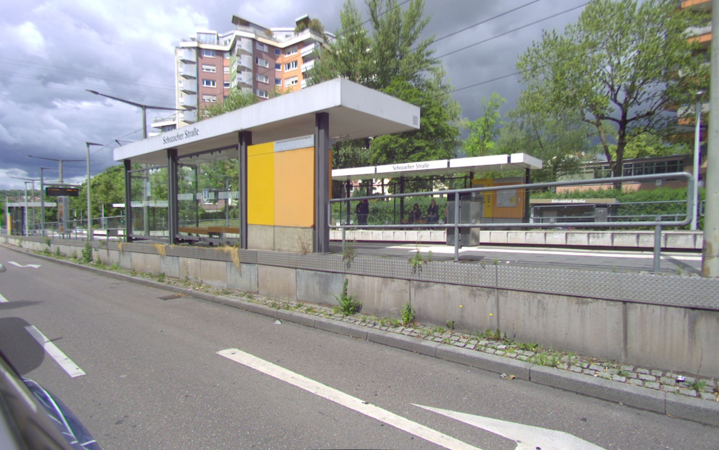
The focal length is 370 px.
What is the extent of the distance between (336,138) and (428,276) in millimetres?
3130

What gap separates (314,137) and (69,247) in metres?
17.4

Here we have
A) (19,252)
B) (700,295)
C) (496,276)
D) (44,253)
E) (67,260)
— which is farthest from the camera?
(19,252)

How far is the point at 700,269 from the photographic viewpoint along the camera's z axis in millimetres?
3418

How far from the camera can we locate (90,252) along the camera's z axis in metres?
15.2

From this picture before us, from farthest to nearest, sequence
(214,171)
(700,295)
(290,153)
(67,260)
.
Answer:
(214,171) > (67,260) > (290,153) > (700,295)

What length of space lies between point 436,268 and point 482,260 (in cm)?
57

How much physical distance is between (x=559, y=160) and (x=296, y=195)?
106 ft

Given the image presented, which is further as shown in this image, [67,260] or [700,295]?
[67,260]

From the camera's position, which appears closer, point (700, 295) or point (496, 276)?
point (700, 295)

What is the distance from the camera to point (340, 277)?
5871 mm

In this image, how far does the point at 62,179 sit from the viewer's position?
151 feet

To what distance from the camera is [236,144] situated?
30.8ft

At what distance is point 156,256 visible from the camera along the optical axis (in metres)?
10.7

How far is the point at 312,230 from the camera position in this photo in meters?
6.37

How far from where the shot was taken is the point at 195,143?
9.29 metres

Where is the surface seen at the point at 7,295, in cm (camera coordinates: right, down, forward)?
(-791, 159, 854)

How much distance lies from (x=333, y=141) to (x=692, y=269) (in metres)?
5.08

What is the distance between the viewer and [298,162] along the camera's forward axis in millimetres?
6575

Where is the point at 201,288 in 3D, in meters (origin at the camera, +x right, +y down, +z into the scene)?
(-3.41, 1.39, 8.33)

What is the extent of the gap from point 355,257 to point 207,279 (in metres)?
4.67

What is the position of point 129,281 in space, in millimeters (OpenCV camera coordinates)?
(-6411, 1594, 10642)
